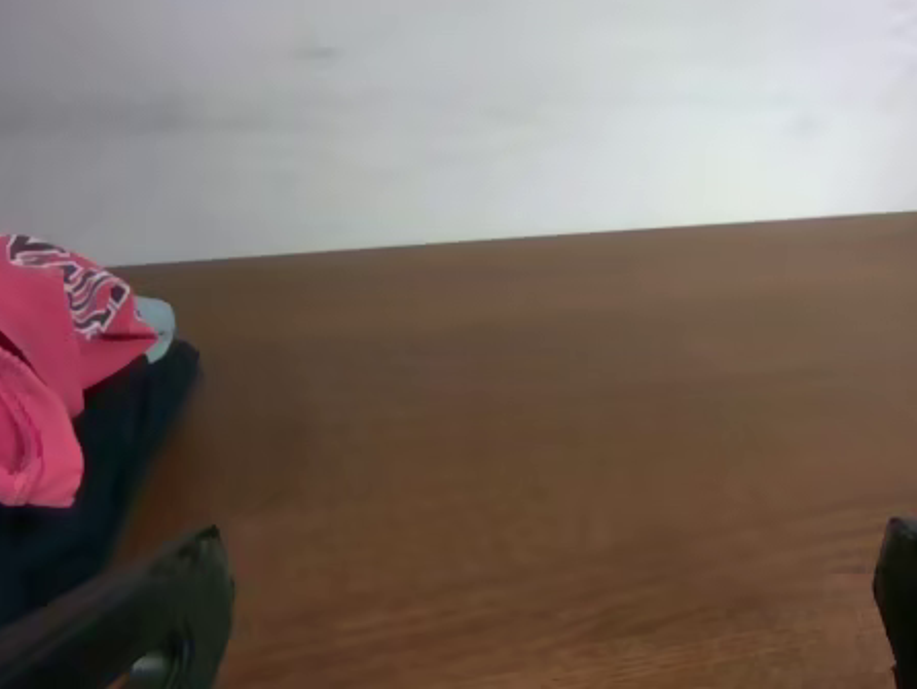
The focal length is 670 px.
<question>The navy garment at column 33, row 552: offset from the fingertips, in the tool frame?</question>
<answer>21.3 centimeters left, 13.1 centimeters down and 12.8 centimeters forward.</answer>
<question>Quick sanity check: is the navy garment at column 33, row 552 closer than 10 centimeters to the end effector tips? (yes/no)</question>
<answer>No.</answer>
